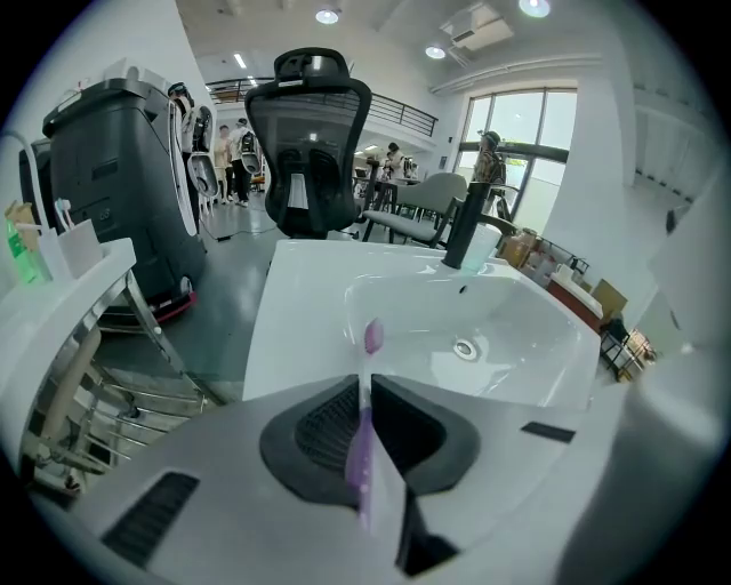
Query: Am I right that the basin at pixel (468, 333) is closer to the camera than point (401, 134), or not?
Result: Yes.
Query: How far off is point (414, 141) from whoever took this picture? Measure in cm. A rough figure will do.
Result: Close to 412 cm.
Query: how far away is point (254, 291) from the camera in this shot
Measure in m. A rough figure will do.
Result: It's 0.87 m away.
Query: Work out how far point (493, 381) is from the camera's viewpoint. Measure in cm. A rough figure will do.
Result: The camera is 26 cm from point (493, 381).
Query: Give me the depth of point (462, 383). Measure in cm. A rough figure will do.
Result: It's 25 cm away.
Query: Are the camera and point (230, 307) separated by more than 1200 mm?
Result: No.
